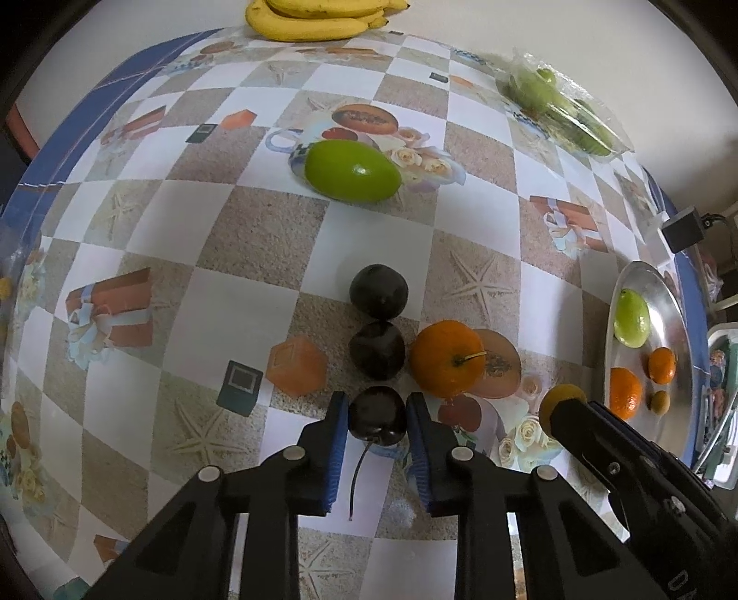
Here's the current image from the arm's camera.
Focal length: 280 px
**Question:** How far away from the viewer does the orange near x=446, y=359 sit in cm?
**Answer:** 12.2

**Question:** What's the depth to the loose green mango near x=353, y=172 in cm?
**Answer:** 13.8

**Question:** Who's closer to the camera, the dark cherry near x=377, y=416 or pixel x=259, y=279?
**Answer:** dark cherry near x=377, y=416

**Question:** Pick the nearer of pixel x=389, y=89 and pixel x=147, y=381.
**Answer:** pixel x=147, y=381

